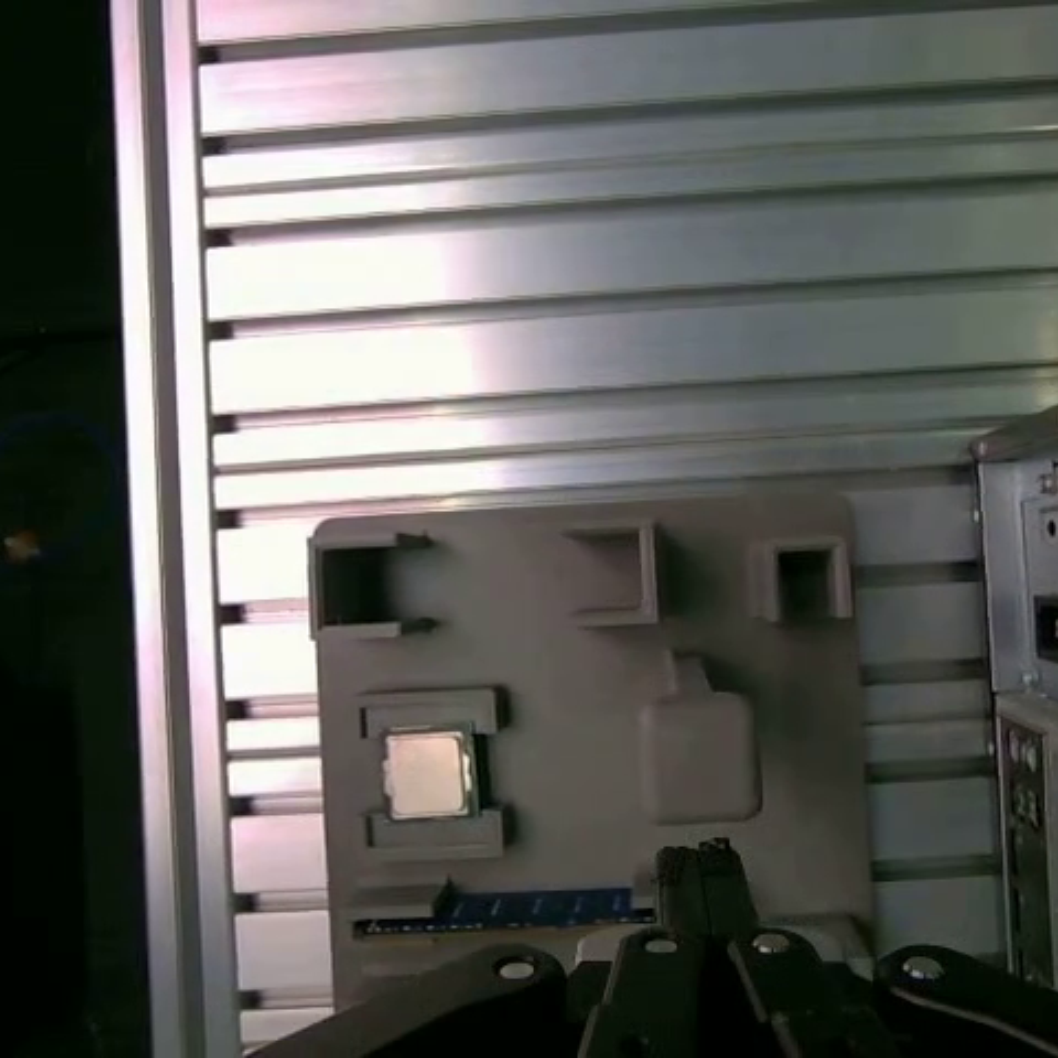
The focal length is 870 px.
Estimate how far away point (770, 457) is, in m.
0.36
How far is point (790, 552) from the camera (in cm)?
31.4
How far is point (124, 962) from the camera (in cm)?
120.2
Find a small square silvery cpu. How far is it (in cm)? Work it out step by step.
Position in the image: (430, 783)
Edge pixels: (384, 774), (472, 774)
Apparent size = 472 − 384 = 88 px
True size ≈ 3.4 cm
Depth = focal length × true size ÷ apparent size = 870 × 3.4 ÷ 88 = 33.6 cm
